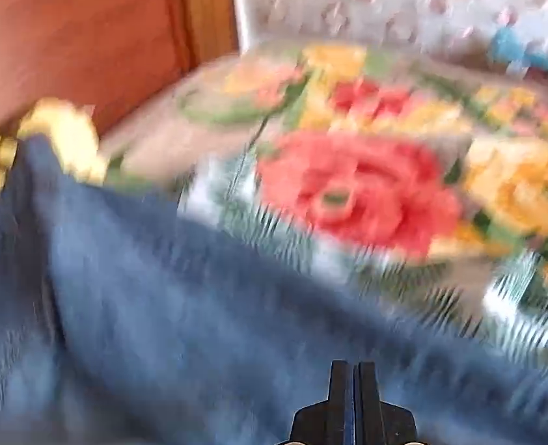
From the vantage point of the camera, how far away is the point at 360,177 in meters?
0.659

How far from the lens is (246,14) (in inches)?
79.58

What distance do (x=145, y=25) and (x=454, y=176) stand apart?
0.869 metres

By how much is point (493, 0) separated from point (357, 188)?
1.350 m

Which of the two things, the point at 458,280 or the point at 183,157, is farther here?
the point at 183,157

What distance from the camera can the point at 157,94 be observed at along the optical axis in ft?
3.637

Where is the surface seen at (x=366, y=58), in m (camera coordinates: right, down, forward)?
(0.236, -0.458, 1.061)

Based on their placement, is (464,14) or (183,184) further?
(464,14)

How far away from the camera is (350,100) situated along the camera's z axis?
0.879 meters

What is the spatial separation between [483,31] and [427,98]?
0.936 m

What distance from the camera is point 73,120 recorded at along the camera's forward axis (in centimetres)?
61.8

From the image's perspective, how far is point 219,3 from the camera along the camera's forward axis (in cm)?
192.0

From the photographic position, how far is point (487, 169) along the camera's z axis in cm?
65.6

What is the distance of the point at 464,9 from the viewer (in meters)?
1.438

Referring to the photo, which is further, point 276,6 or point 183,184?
point 276,6

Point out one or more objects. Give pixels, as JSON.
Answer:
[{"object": "jeans", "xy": [127, 348]}]

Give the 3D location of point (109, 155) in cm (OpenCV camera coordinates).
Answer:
(-30.6, -12.9, 71.4)

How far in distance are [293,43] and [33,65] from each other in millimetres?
752
